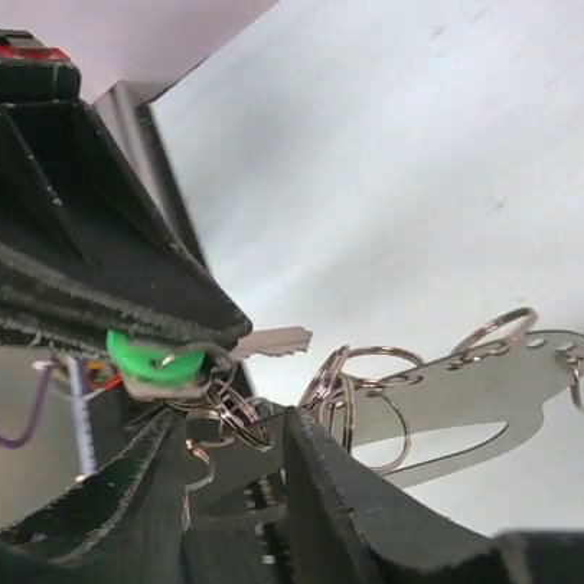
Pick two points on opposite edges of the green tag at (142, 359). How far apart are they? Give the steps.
Actual size ≈ 2.0 cm
Edge pixels: (109, 351), (197, 372)
Size in pixels = √((197 - 109)² + (372 - 351)²) = 90 px
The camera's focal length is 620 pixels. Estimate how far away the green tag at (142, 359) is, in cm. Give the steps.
Distance = focal length · actual size / size in pixels = 620 · 2.0 / 90 = 13.8 cm
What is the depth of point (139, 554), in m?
0.074
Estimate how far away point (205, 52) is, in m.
0.675
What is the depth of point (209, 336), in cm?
13.7
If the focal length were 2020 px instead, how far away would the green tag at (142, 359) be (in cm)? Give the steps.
Distance = focal length · actual size / size in pixels = 2020 · 2.0 / 90 = 44.9 cm
